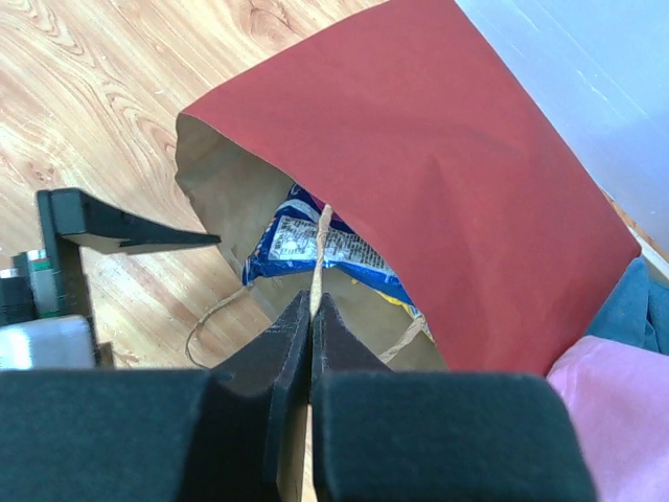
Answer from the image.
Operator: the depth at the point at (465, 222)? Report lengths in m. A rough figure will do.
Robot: 0.26 m
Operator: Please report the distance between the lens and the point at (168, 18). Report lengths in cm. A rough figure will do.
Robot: 43 cm
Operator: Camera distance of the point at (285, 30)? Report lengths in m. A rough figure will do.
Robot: 0.45 m
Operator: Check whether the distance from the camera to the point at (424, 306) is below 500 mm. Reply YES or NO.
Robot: YES
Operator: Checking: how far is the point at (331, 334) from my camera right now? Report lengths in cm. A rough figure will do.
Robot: 10 cm
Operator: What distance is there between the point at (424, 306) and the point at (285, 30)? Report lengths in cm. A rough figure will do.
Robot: 36 cm
